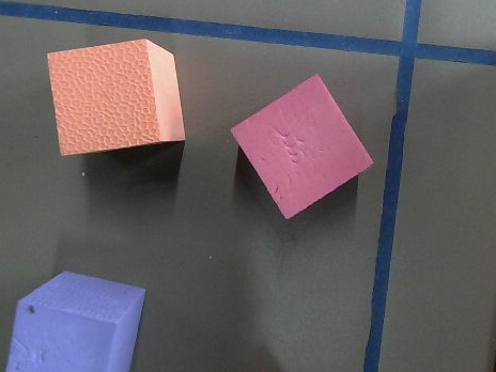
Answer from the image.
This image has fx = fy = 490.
**Question:** The orange cube located at (114, 95) would fall on which page of a book spread, left or right, if the image is printed mirrored?
**Answer:** right

**Question:** From the camera's view, which of the two is not the leftmost: the orange cube located at (114, 95) or the dark pink cube located at (301, 144)?
**Answer:** the dark pink cube

